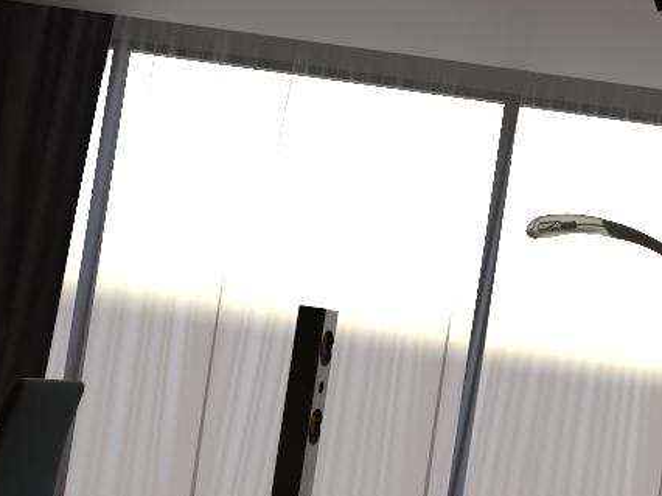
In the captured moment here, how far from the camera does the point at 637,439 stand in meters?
6.26

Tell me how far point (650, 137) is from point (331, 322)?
3.24 metres

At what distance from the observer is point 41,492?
439 centimetres

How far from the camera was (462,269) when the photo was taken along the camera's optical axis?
21.4 ft

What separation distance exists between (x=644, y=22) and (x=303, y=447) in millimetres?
2255

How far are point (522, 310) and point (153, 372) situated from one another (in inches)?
70.0

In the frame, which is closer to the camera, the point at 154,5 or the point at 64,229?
the point at 154,5

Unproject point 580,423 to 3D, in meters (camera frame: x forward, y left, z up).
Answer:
(6.27, -1.14, -0.81)

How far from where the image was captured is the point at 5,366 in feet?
22.2

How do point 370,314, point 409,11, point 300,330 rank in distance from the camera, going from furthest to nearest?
point 370,314 > point 409,11 > point 300,330

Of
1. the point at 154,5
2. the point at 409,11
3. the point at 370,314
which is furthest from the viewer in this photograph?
the point at 370,314

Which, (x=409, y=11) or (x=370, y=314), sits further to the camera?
(x=370, y=314)

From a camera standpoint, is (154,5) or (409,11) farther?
(154,5)

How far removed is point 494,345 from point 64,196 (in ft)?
6.94

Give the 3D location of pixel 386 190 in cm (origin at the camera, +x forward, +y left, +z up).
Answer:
(666, -26, 27)

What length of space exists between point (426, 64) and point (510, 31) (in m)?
1.24

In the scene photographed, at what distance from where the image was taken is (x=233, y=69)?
6880mm

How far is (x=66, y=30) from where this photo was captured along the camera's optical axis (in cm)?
692

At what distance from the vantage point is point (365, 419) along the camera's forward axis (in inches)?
258

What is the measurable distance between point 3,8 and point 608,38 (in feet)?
10.2

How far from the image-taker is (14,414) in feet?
13.6

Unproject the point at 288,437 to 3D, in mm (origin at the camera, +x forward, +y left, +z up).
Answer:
(3536, 107, -478)

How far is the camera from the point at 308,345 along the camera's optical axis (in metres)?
3.55
